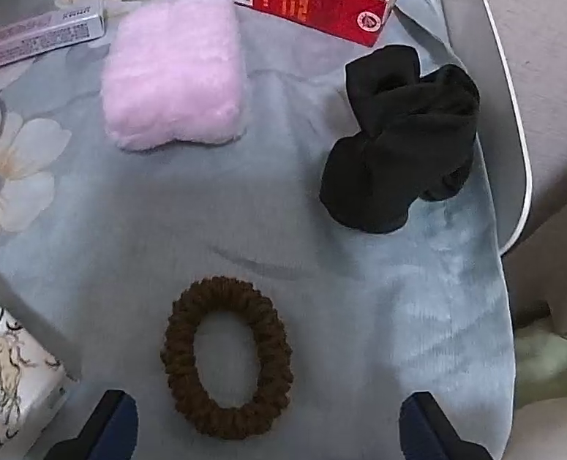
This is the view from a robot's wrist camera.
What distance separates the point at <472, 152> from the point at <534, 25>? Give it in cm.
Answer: Approx. 18.9cm
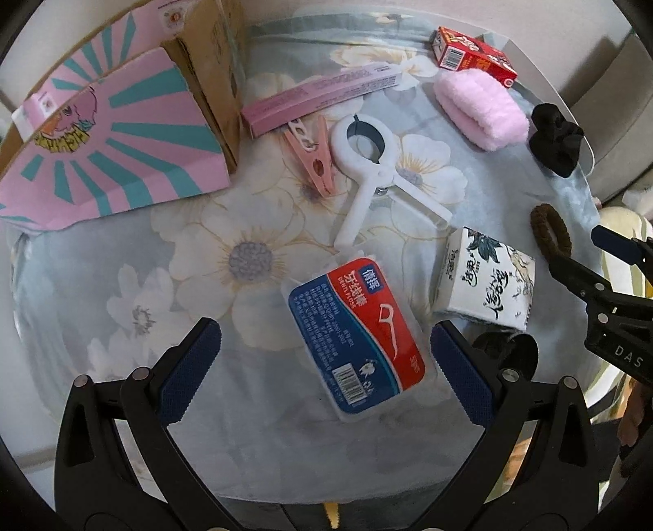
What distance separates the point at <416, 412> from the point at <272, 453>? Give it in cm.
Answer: Approx. 9.2cm
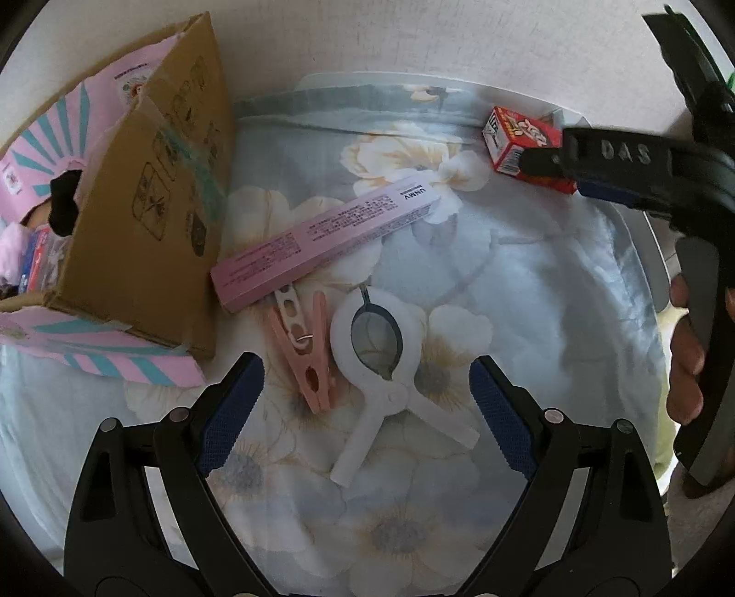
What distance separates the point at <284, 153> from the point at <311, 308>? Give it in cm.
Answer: Approx. 12.1cm
